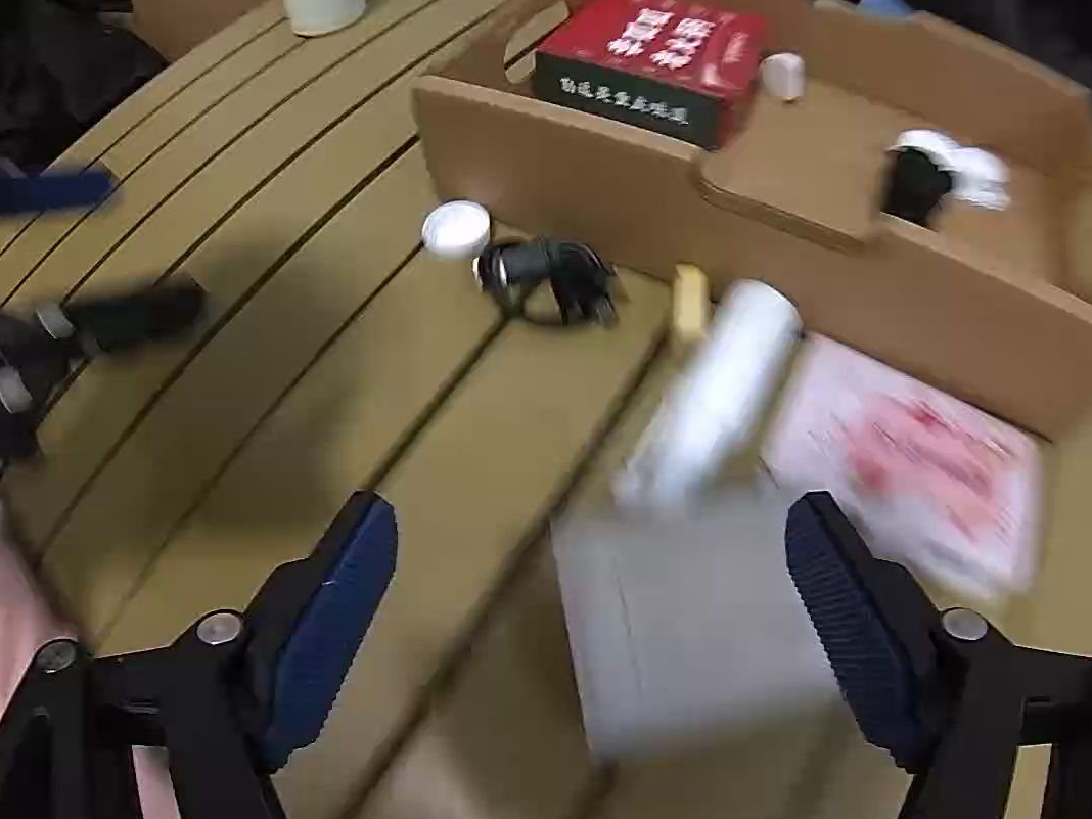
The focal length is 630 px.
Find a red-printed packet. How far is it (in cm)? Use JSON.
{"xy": [910, 457], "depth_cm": 19.3}
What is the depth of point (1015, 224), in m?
0.286
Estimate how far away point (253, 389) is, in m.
0.228
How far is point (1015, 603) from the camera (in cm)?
17.9
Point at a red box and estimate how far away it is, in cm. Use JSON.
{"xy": [654, 58], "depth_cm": 30.3}
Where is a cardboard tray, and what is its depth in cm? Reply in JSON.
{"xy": [562, 150], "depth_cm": 22.6}
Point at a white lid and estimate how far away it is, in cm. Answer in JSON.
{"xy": [457, 229], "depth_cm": 26.3}
